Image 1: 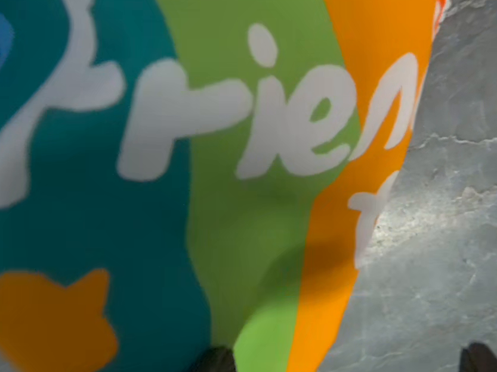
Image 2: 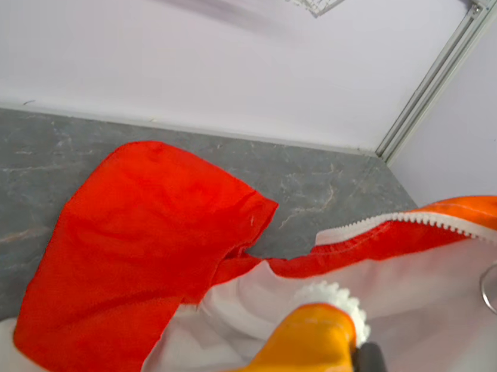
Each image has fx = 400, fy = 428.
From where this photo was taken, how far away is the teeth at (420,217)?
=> 16.9 centimeters
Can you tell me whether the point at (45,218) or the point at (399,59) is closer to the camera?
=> the point at (45,218)
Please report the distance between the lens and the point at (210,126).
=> 70.4 centimeters
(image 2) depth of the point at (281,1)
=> 59.2 centimeters
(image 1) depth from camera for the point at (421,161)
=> 14.1 centimeters
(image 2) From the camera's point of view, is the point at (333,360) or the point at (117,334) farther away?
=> the point at (117,334)
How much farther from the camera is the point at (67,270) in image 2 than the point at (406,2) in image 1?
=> 31.7 centimeters
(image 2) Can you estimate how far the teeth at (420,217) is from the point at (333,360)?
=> 10.4 centimeters
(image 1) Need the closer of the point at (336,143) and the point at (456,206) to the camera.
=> the point at (336,143)
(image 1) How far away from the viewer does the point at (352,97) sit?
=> 9.3 centimeters
